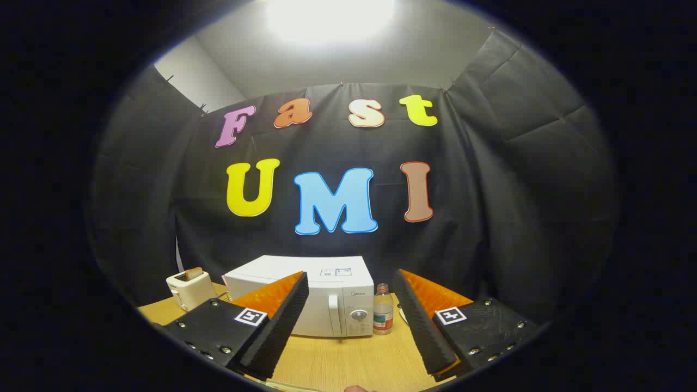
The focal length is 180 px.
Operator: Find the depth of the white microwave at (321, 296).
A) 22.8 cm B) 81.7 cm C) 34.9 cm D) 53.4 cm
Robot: C
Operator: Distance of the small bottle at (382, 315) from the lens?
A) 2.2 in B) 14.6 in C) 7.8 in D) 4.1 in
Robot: B
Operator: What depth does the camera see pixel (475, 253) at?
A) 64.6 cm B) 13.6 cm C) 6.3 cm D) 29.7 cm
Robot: A
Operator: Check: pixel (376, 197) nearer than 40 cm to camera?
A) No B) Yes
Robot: A
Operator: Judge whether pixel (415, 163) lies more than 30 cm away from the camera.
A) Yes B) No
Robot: A
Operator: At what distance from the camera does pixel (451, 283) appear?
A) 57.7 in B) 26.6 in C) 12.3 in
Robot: B
